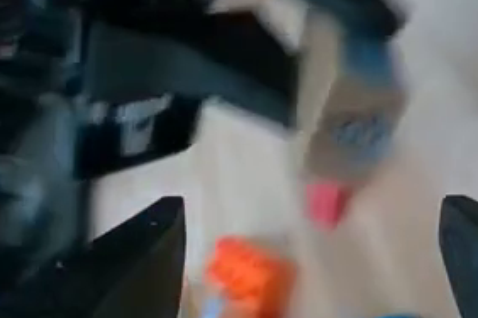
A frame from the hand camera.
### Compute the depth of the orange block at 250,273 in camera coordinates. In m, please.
Around 0.323 meters

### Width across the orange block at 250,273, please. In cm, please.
Around 3.6 centimeters

